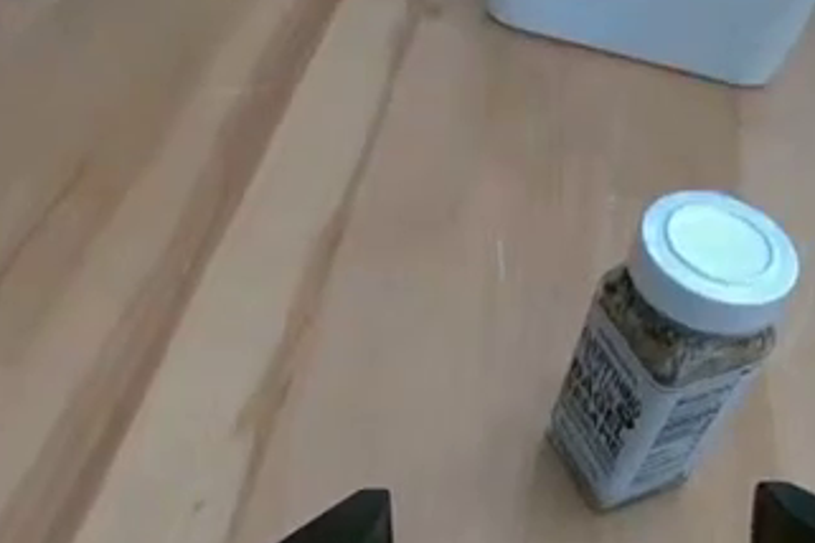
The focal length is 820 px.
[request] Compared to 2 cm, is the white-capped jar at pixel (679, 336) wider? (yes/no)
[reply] yes
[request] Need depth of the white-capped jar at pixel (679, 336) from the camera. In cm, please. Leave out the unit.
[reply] 22.6
